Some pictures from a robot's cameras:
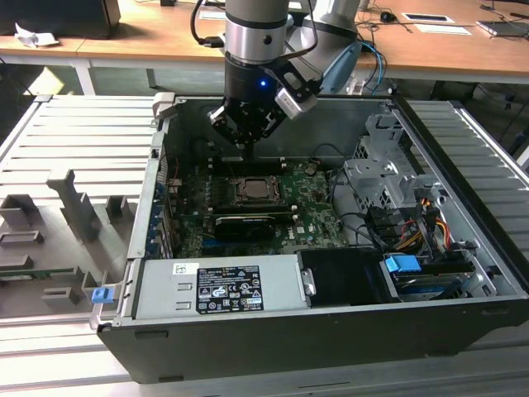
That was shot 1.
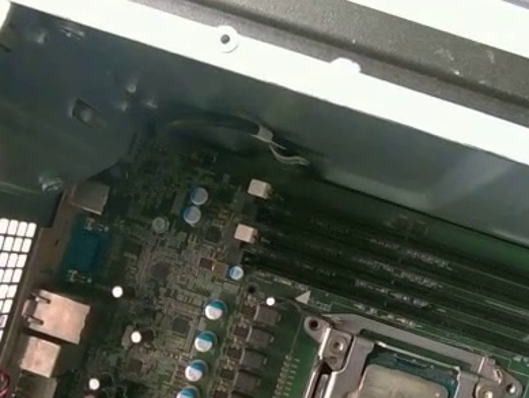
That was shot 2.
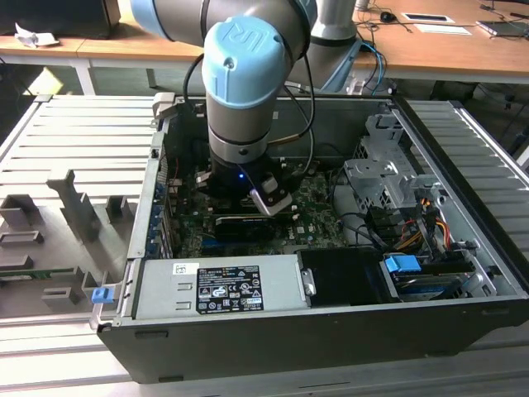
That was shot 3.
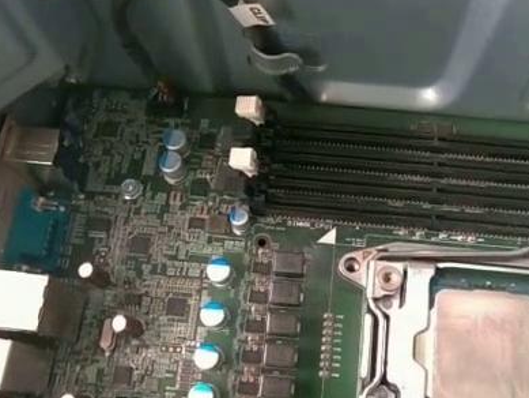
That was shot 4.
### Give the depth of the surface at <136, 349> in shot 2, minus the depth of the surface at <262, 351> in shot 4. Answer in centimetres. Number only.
7.3

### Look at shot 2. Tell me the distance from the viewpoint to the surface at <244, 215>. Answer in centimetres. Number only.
23.6

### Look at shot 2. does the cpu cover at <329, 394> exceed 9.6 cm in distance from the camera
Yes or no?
yes

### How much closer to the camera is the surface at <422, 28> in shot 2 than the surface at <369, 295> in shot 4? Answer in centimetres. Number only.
7.7

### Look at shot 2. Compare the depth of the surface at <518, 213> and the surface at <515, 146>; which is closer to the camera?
surface at <515, 146>

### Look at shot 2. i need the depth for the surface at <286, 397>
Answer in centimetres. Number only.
23.8

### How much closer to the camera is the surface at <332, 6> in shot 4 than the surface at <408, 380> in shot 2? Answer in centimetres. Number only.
5.3

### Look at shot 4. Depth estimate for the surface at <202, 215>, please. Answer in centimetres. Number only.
19.7

